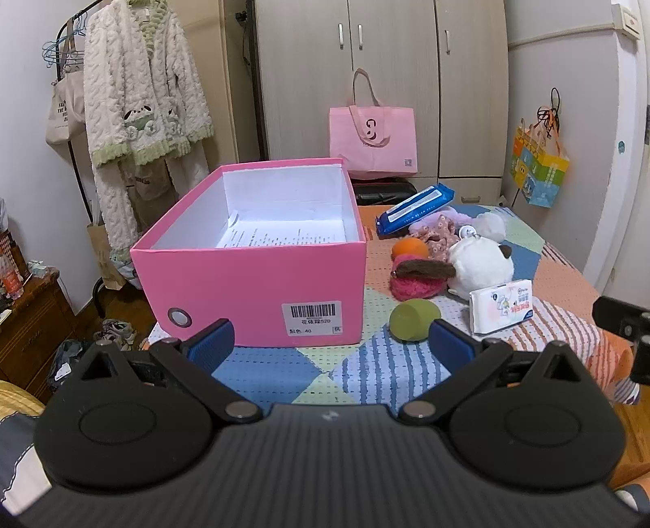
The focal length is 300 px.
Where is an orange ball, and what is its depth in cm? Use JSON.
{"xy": [407, 246], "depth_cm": 37.4}
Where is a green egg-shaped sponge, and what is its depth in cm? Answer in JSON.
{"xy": [411, 318], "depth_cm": 26.3}
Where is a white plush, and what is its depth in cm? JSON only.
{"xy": [488, 224], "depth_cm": 37.4}
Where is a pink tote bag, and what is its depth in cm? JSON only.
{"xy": [375, 143], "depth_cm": 104.0}
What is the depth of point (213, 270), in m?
0.232
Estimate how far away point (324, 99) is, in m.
1.066
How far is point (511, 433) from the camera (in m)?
0.043
